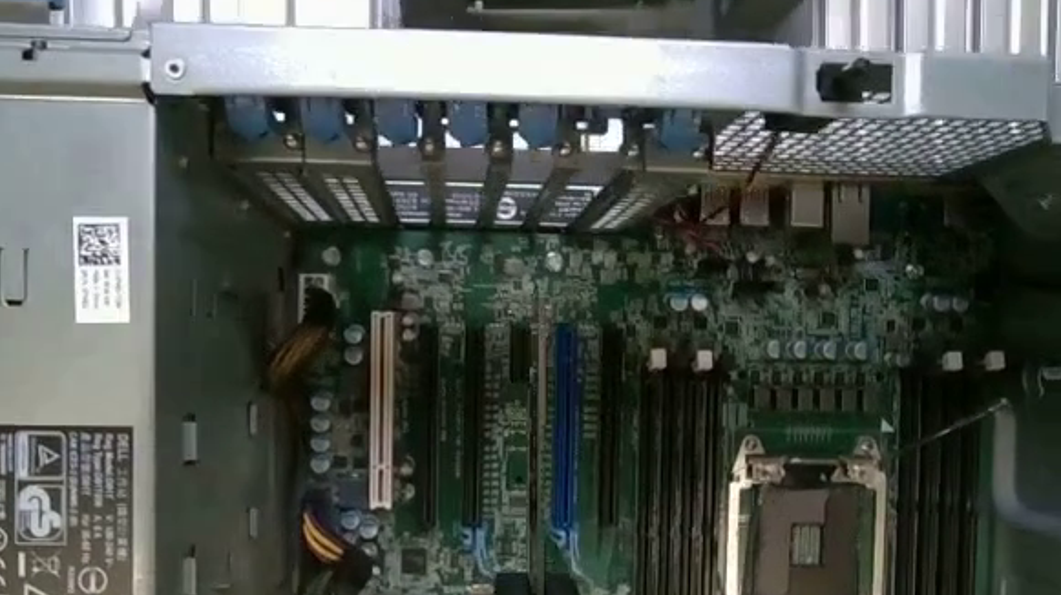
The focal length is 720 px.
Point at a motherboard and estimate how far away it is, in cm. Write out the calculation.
Position in the image: (654, 413)
Opposite edges: (303, 449), (894, 462)
Apparent size = √((894 - 303)² + (462 - 449)²) = 591 px
True size ≈ 27.6 cm
Depth = focal length · true size / apparent size = 720 · 27.6 / 591 = 33.6 cm
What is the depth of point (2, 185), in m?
0.17
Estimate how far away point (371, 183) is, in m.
0.24
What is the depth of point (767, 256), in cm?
32.0
